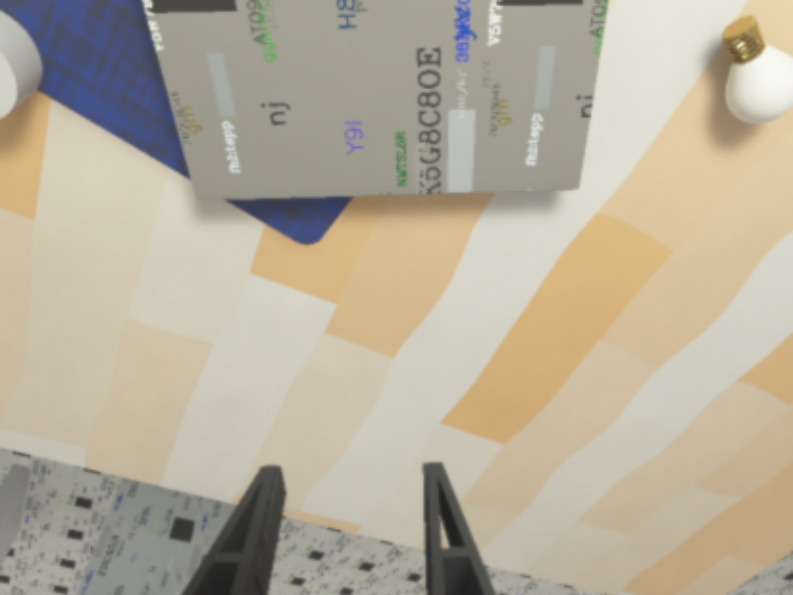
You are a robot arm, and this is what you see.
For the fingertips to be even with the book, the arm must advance 21.0 cm.
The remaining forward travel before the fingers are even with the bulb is 21.1 cm.
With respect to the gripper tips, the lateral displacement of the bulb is 15.8 cm right.
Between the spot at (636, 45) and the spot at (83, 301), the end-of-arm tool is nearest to the spot at (636, 45).
